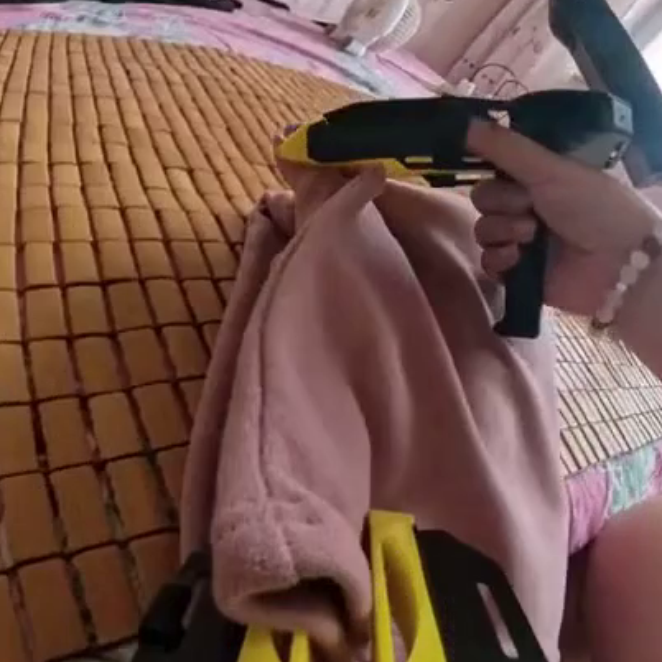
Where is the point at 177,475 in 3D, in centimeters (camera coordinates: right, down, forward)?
(-8.3, 7.2, 23.2)

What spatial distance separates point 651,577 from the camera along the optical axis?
12.63 inches

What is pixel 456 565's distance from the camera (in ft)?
0.30

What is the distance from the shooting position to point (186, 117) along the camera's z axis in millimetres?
573

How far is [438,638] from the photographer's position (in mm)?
69

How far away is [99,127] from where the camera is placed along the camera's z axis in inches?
18.87

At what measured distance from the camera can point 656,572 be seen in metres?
0.32

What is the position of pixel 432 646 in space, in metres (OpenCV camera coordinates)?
(0.018, 0.054, 0.067)

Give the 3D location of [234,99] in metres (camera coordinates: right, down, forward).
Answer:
(-0.141, -0.358, 0.686)

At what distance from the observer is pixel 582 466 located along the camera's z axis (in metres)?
0.43

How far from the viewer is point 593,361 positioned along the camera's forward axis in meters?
0.64

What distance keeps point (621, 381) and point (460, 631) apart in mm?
738

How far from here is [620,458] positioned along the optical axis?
50.0 cm
